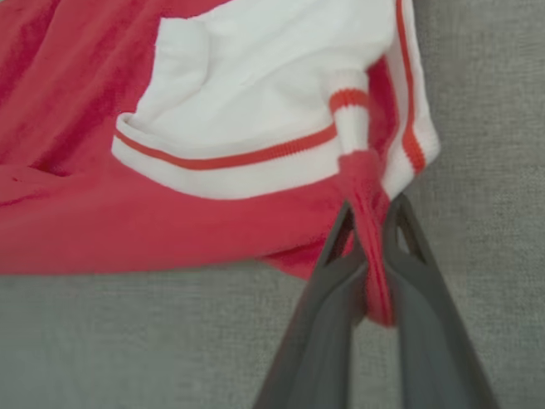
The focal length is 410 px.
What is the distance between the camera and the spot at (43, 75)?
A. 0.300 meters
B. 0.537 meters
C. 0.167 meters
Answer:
A
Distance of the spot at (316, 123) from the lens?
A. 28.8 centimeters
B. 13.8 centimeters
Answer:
B
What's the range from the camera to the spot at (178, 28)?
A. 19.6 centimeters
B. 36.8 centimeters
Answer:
A
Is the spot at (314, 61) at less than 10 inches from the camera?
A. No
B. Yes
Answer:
B
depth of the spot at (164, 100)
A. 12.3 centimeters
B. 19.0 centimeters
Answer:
B
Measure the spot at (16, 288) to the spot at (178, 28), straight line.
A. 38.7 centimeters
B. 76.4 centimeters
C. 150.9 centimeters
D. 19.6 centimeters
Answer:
D
